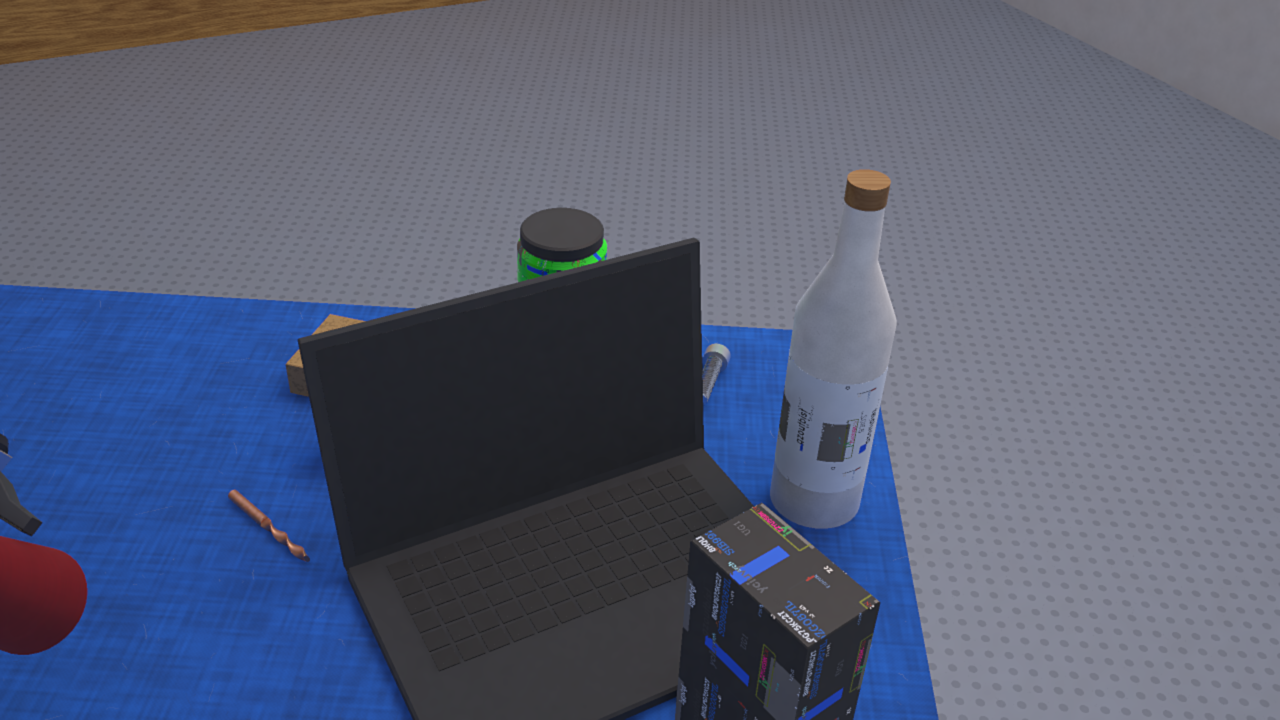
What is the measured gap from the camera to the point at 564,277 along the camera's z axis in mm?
886

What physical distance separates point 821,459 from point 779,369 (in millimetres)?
227

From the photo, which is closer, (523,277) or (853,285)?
(853,285)

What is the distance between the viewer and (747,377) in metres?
1.127

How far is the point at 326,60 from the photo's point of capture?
400.9cm

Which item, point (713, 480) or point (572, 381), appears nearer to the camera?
point (572, 381)

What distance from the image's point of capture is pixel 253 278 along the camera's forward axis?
2.917 meters

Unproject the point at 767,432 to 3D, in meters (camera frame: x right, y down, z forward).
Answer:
(0.115, 0.065, 1.063)

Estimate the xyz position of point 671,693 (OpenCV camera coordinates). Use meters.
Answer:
(0.022, 0.232, 0.819)

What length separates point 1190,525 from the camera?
233.1 centimetres

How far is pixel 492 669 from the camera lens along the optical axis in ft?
2.708

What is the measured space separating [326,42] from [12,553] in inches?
148.47

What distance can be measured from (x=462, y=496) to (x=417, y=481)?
4.2 cm

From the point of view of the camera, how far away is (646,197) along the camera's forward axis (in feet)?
10.897

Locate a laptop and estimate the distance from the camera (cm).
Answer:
[525,486], 94.7 cm

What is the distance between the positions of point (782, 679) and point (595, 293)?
0.348 metres

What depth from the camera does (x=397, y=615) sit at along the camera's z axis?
86.1cm

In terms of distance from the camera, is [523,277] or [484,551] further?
[523,277]
